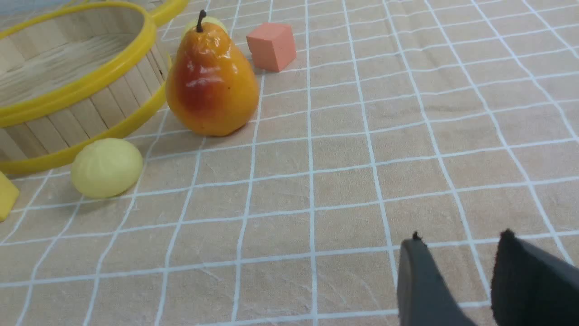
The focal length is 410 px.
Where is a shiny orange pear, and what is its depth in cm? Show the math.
Position in the image: (212, 86)
Endpoints: (180, 43), (240, 128)
Size in pixels = sqrt((240 - 180)**2 + (128 - 43)**2) = 104 px
Actual size ~ 8.2 cm
Depth = focal length * actual size / size in pixels = 410 * 8.2 / 104 = 32.3 cm
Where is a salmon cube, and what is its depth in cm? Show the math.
Position in the image: (272, 46)
Endpoints: (266, 22), (279, 71)
Size in pixels = sqrt((279 - 266)**2 + (71 - 22)**2) = 51 px
Actual size ~ 5.2 cm
Depth = focal length * actual size / size in pixels = 410 * 5.2 / 51 = 41.8 cm
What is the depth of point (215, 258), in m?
0.270
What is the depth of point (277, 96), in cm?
39.6
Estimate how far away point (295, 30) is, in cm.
49.3
